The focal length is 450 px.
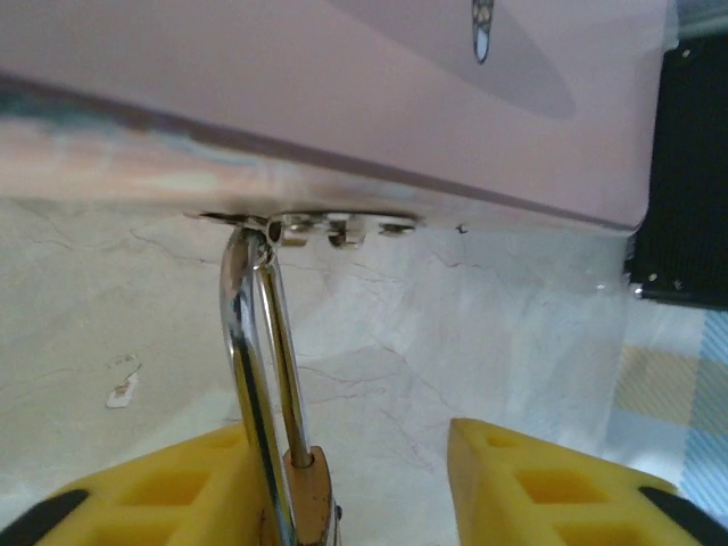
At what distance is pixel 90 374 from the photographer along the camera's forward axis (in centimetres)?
10.4

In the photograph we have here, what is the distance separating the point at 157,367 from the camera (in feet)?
0.38

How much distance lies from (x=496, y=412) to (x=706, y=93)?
1.469 ft

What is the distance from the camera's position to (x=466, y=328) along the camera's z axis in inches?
9.50

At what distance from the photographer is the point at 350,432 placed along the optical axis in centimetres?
17.8

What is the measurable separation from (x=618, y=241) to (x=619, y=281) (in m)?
0.05

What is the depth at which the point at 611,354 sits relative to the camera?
51.3cm

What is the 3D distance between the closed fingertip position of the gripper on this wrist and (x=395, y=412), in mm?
112

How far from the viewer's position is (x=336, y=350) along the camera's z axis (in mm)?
166

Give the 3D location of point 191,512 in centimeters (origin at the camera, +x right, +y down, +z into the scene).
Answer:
(-2.2, 3.1, 5.8)

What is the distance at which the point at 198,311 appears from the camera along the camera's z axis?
4.85 inches

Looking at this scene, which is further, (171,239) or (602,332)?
(602,332)

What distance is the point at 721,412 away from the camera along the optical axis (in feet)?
1.75

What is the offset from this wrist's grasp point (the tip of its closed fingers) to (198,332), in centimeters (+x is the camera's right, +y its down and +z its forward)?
(-4.5, -1.9, 3.1)

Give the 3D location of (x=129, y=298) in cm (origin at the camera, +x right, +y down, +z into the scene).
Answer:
(-5.6, 0.6, 10.9)

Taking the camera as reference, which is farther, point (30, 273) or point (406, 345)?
point (406, 345)

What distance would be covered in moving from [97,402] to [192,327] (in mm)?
29

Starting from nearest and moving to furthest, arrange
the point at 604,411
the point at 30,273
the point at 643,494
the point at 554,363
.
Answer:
the point at 643,494, the point at 30,273, the point at 554,363, the point at 604,411

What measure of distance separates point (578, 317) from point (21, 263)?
40.9 cm

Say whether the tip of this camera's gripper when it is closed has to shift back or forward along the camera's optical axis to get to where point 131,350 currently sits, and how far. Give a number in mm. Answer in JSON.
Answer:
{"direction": "forward", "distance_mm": 18}

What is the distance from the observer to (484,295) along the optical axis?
25.3 centimetres

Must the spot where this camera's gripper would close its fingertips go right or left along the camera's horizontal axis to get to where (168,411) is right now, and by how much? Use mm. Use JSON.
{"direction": "left", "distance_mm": 52}

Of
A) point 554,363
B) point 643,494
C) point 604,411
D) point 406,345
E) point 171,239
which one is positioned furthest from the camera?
point 604,411

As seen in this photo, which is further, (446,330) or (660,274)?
(660,274)

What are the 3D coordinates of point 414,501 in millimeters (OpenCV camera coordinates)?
(28, 112, 220)

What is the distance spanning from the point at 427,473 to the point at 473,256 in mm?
115
